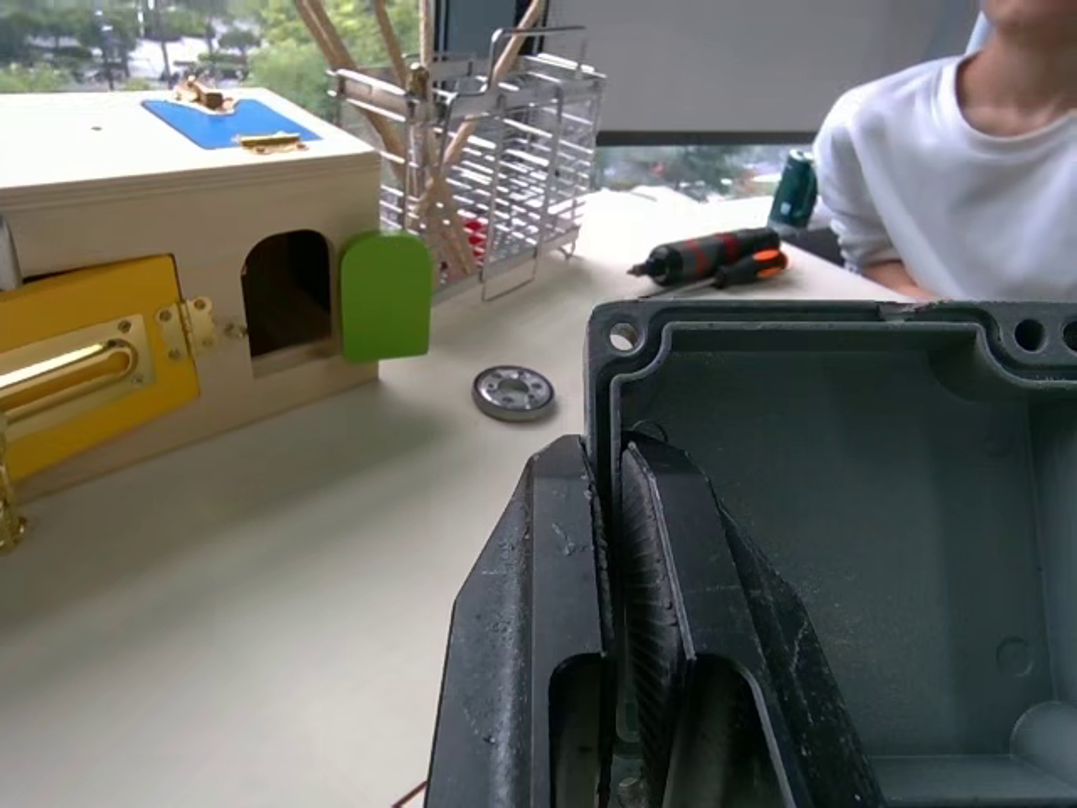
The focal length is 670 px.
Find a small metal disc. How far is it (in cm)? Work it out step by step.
Location: (510, 394)
Endpoints: (473, 393), (554, 393)
Span in the image = 554 - 473 = 81 px
Actual span ≈ 4.8 cm
Depth = focal length * actual span / span in the image = 670 * 4.8 / 81 = 39.7 cm
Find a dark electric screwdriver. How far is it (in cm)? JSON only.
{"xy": [682, 261], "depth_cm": 53.8}
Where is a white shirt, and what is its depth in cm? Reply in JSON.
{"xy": [944, 197], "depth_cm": 76.2}
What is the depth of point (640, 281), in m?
0.568
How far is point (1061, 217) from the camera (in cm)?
71.3
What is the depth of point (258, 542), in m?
0.291
